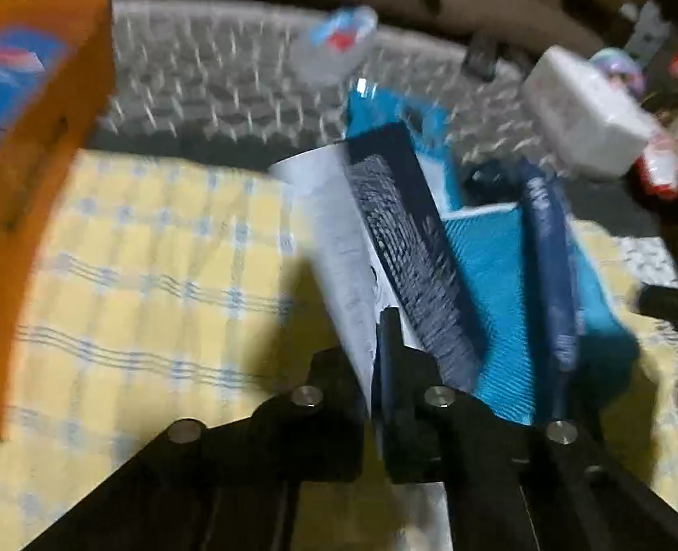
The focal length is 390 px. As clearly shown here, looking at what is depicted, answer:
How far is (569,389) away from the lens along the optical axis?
224 millimetres

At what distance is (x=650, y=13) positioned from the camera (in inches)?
45.04

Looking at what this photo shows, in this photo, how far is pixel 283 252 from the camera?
0.827ft

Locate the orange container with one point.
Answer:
[30,203]

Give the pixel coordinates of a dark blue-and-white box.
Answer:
(375, 241)

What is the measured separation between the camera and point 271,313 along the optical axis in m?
0.229

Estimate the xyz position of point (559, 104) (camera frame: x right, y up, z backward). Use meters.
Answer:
(0.275, 0.207, -0.402)

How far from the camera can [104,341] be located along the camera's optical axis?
188 millimetres

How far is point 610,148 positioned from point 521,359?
1.040 ft

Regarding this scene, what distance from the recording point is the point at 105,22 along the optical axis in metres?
0.210

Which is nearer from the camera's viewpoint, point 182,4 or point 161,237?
point 161,237

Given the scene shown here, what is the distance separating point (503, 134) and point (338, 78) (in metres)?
0.206

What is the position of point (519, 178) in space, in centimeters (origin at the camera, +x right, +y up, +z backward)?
(15.1, 7.8, -29.9)

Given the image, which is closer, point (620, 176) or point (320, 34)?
point (320, 34)

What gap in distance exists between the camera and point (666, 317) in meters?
0.156

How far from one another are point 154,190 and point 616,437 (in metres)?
0.375

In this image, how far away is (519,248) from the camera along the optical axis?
28.0cm

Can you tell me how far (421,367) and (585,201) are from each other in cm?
40.9
